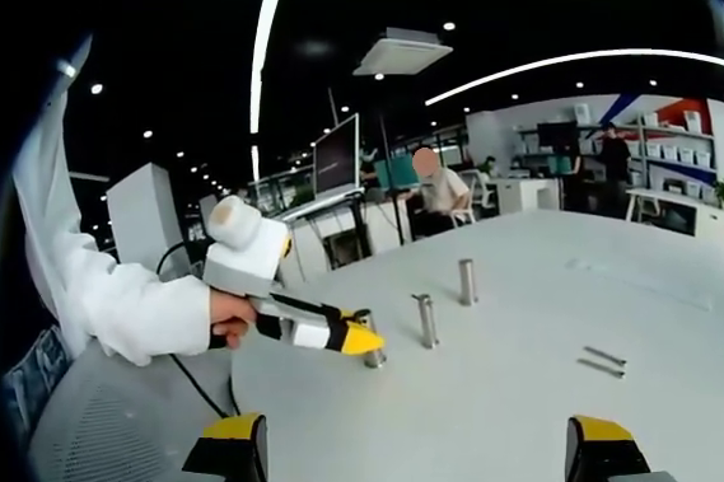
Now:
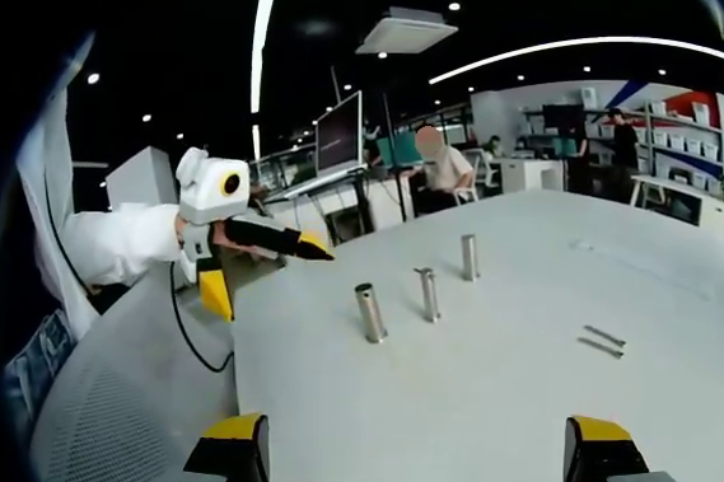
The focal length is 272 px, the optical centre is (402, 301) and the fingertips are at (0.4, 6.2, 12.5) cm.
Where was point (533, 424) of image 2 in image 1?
[533, 443]
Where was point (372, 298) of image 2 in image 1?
[370, 324]
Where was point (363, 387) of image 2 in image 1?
[362, 412]
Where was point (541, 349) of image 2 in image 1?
[540, 371]
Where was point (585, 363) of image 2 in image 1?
[585, 383]
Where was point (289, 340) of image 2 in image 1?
[287, 364]
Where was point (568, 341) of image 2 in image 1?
[567, 363]
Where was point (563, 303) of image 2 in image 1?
[561, 325]
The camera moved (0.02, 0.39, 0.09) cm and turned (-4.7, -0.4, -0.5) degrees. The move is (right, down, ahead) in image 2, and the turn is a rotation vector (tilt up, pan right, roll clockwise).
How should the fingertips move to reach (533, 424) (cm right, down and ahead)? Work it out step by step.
In image 1: (533, 443)
Lens distortion: too large to triangulate
Estimated depth: about 17.1 cm
Right of the camera: about 9.8 cm
Down from the camera: about 9.2 cm
Offset = (right, down, depth) - fingertips = (9.8, 9.2, 17.1) - (0.4, 6.2, 12.5) = (9.4, 3.0, 4.6) cm
Between the fingers? no
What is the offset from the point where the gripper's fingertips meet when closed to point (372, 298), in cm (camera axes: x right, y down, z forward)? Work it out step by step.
In image 1: (370, 324)
Lens distortion: small
With the camera's turn undone = (370, 324) rotated by (4.7, 0.4, 0.5) degrees = (372, 301)
Shift in y = 301 - 298 = 3 px, too small to triangulate
Estimated depth: about 27.2 cm
Right of the camera = (x - centre x) * depth / focal length = (372 - 402) * 27.2 / 272 = -3.0 cm
Down from the camera = (y - centre y) * depth / focal length = (298 - 301) * 27.2 / 272 = -0.3 cm
Offset = (right, down, depth) - fingertips = (-3.0, -0.3, 27.2) - (0.4, 6.2, 12.5) = (-3.4, -6.5, 14.7) cm
Between the fingers? no
